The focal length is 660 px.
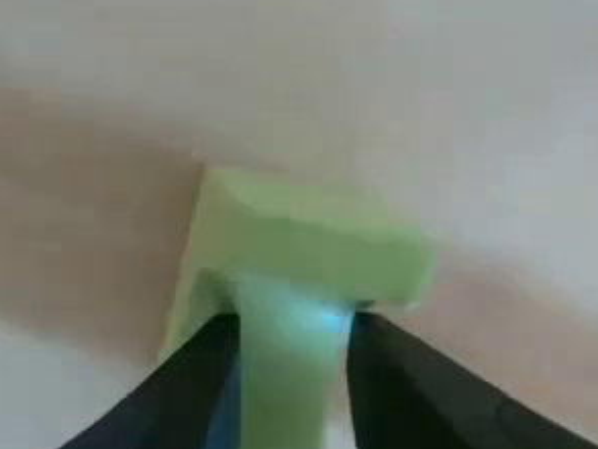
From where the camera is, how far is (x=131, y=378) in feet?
0.410

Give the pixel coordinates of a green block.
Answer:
(290, 296)

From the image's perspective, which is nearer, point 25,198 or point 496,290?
point 25,198

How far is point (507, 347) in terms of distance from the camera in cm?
15.2

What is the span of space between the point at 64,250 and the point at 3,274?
11 mm

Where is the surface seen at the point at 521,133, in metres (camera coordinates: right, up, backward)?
(0.044, 0.018, -0.137)

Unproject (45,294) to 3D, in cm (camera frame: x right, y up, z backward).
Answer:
(-4.6, -1.3, -11.5)

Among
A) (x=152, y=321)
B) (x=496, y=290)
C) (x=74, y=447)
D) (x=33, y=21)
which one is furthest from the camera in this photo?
(x=496, y=290)

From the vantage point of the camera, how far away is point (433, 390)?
0.078m

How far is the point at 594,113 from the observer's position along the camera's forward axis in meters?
0.141

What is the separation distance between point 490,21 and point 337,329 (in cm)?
6.5

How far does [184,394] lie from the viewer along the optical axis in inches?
2.92

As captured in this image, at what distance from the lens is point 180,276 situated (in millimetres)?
122

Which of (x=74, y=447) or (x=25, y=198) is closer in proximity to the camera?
(x=74, y=447)

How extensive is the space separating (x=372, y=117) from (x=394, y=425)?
0.062m

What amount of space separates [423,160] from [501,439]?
0.240 ft

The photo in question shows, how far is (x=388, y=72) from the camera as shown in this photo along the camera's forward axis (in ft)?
0.408

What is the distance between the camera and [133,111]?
4.37 inches
